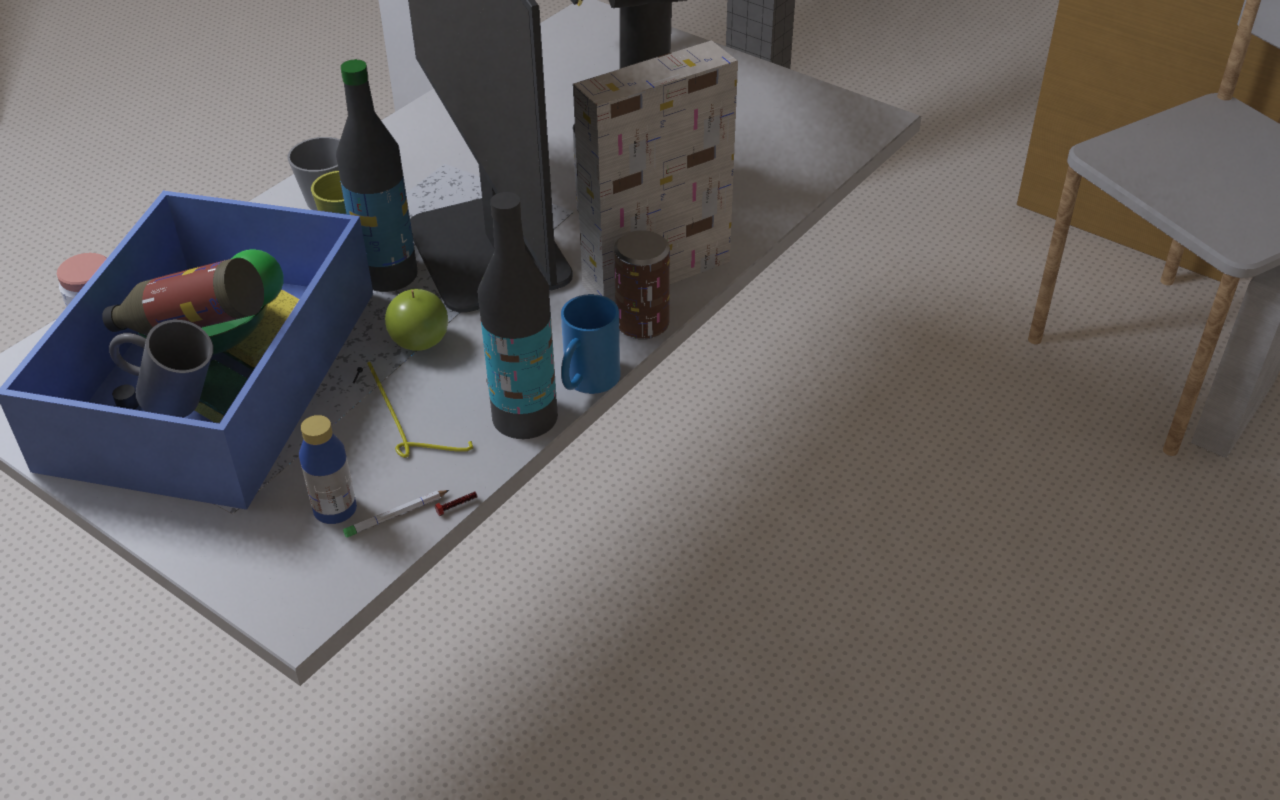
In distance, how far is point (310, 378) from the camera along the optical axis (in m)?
1.63

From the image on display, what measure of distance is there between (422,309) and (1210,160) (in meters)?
1.65

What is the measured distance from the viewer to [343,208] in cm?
177.9

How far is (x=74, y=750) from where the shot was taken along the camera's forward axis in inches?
87.85

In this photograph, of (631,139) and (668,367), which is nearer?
(631,139)

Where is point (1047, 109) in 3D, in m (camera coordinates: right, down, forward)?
(0.896, -0.638, 3.089)

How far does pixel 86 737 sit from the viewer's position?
7.378 ft

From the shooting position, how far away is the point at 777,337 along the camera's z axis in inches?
116.08

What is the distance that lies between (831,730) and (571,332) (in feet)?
3.17

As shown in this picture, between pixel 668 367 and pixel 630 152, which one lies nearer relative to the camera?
pixel 630 152

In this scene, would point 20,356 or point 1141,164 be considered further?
point 1141,164

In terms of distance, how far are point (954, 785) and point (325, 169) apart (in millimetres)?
1311

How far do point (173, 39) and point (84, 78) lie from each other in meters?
0.28

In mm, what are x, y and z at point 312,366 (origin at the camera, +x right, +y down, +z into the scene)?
(-381, -39, 1633)

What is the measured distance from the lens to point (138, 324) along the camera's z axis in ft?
5.14

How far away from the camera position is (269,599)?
1.43 metres

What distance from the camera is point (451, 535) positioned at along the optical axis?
149.6 centimetres
